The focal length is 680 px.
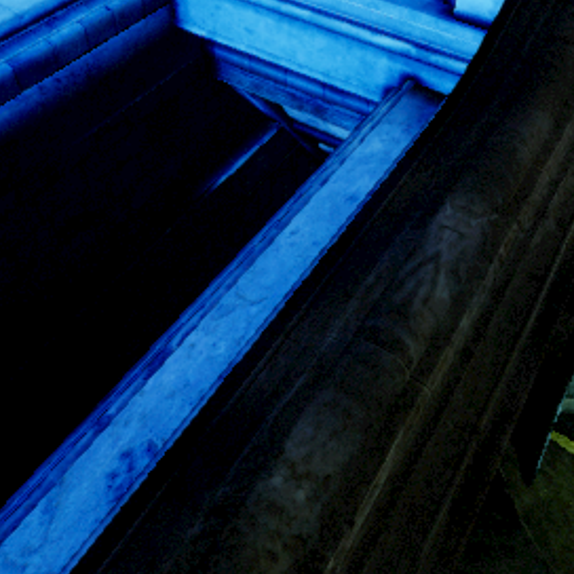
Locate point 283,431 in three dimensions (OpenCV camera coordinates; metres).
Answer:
(0.00, 0.31, 1.54)

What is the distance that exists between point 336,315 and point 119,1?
4.70 m

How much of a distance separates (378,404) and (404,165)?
3.50ft

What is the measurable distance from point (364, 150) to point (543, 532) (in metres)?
2.54

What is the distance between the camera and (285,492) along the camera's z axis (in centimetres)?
139

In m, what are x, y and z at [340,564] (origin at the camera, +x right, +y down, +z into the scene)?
(0.11, 0.54, 1.40)

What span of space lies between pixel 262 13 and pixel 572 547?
14.4 feet

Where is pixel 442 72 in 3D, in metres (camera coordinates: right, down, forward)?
(1.17, -1.62, 4.85)

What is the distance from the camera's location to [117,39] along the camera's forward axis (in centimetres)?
557

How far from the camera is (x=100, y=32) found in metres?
5.44

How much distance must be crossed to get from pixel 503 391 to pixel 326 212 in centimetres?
254

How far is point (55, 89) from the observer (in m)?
5.27

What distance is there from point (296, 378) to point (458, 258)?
55 cm

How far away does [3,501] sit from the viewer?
6.02 meters

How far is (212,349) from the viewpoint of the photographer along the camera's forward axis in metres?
3.56

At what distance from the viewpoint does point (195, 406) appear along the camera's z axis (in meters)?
3.34

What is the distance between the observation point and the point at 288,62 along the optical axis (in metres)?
5.61

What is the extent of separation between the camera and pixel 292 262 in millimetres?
3915
